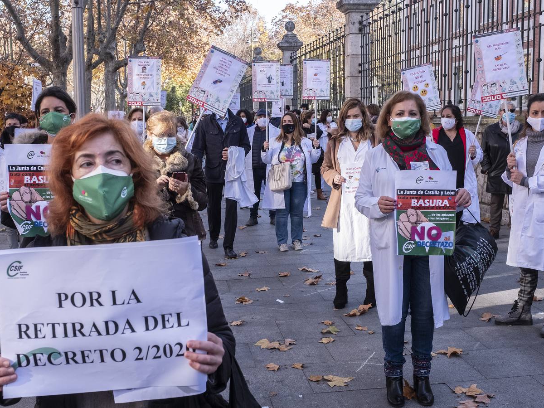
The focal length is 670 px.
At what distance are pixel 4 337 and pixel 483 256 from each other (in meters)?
3.36

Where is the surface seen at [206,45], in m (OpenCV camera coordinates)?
(-4.66, -11.18, 47.46)

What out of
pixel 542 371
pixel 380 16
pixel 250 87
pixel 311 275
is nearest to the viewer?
pixel 542 371

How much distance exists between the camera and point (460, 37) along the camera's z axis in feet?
42.9

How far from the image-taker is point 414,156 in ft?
14.6

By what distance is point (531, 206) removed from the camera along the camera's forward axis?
19.7 ft

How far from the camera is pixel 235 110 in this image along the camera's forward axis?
17.9m

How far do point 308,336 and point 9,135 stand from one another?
4085mm

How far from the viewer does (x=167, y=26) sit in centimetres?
3701

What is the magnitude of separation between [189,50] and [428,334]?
39.0 m

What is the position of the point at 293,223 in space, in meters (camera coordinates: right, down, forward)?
(0.33, 0.31, 10.43)

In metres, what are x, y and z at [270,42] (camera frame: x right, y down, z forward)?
(-0.12, -16.59, 69.25)

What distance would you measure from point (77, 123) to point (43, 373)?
0.92 meters

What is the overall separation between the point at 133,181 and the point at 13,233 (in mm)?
5860

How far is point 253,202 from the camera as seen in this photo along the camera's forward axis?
11669 millimetres

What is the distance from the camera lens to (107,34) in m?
22.4

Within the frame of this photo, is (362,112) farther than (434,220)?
Yes

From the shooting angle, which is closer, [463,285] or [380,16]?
[463,285]

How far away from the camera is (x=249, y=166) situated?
1153 centimetres

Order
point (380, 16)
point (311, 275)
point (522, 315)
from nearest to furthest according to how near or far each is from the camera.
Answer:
point (522, 315) → point (311, 275) → point (380, 16)

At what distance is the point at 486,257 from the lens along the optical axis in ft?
15.0

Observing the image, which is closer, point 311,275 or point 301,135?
point 311,275

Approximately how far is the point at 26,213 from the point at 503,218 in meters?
9.93
